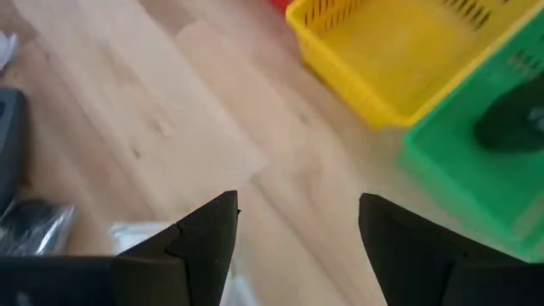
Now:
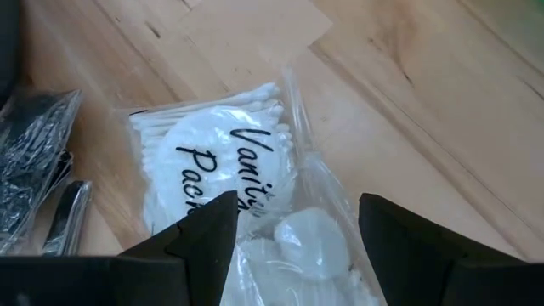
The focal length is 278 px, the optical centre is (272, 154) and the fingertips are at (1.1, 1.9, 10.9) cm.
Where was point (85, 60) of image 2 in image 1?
[79, 173]
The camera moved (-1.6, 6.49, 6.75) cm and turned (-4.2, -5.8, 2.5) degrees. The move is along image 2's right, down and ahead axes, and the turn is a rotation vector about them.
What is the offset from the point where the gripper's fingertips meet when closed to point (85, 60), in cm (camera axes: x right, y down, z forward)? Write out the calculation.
Match in image 1: (79, 173)
Lens distortion: small
Corrected for the turn = (79, 173) rotated by (4.2, 5.8, -2.5) degrees = (119, 159)
Disparity in y = 159 - 60 = 99 px
Pixels from centre = 159 - 154 = 5 px
Depth = (focal length * move down - pixels from centre * move ahead) / disparity = (278 * 6.49 - 5 * 6.75) / 99 = (1804.22 - 33.75) / 99 = 1770.47 / 99 = 17.9 cm
Right of the camera ≈ -12.2 cm
Down from the camera ≈ -6.1 cm
Offset = (right, down, depth) - fingertips = (-12.2, -6.1, 17.9) - (1.1, 1.9, 10.9) = (-13.3, -8.0, 7.0) cm
Is that point where the fingertips would close? no
